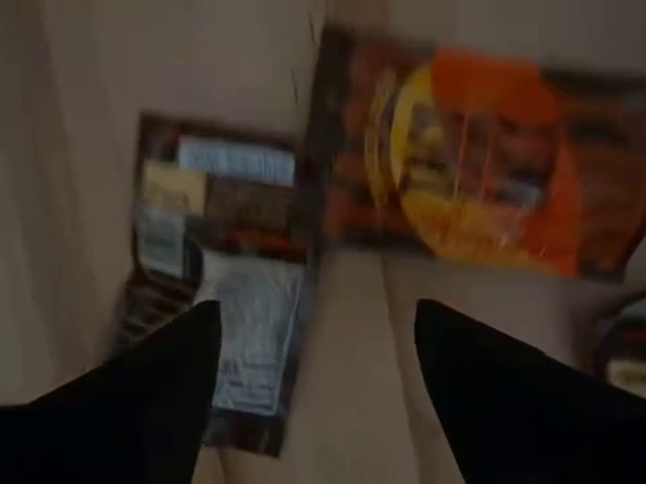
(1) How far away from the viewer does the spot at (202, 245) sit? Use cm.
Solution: 15.7 centimetres
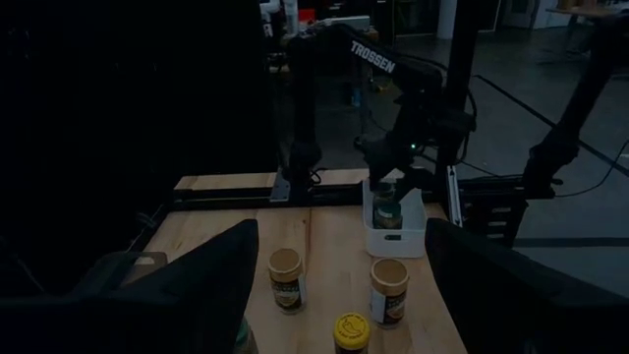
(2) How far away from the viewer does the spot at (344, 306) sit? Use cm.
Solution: 57.7 centimetres
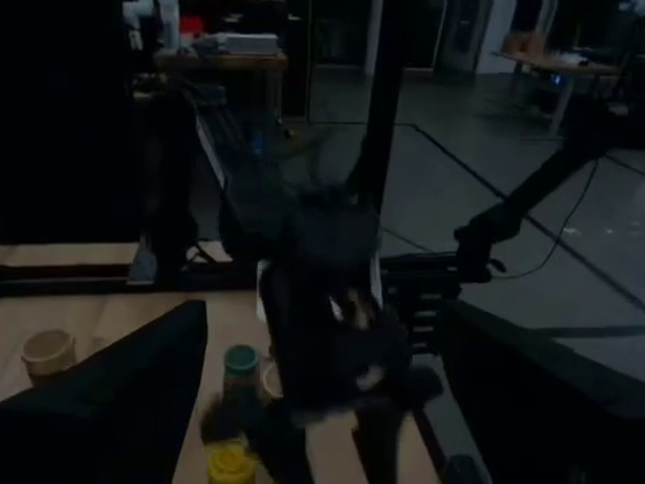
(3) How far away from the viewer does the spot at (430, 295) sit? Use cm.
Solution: 89.6 centimetres
